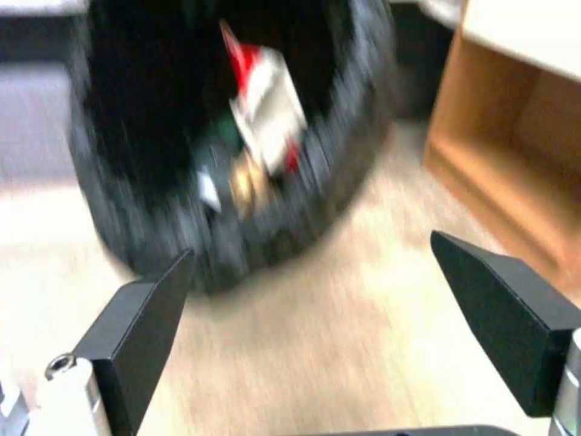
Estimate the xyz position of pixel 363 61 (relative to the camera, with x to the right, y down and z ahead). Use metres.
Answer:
(0.052, -0.081, 0.210)

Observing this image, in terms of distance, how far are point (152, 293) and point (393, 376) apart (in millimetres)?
416

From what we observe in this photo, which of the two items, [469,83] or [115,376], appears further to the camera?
[469,83]

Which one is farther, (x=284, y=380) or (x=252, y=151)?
(x=284, y=380)

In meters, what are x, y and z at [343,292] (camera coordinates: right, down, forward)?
(0.093, 0.102, 0.524)

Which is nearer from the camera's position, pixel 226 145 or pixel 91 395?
pixel 91 395

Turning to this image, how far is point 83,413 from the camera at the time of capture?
6.5 centimetres

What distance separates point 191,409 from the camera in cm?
37.7

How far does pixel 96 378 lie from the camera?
0.07m

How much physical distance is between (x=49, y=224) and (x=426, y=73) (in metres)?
0.94

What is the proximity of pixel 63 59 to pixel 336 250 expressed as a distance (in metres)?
0.60

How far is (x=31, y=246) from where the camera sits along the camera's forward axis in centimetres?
53.7

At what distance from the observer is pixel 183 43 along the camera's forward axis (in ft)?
1.12

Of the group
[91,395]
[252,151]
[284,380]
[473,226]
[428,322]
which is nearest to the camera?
[91,395]

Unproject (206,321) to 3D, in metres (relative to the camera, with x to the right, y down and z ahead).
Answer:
(-0.129, 0.124, 0.464)

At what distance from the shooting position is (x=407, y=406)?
40.0 centimetres

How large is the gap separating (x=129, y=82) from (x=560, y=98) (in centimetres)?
97.5

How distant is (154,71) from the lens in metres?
0.33

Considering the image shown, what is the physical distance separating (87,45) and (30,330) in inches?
13.61

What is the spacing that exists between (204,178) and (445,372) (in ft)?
1.30

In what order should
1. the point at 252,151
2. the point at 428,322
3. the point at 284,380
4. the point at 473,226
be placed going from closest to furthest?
the point at 252,151 → the point at 284,380 → the point at 428,322 → the point at 473,226

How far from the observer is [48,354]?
1.342 ft

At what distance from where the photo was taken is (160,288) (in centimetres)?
9.6
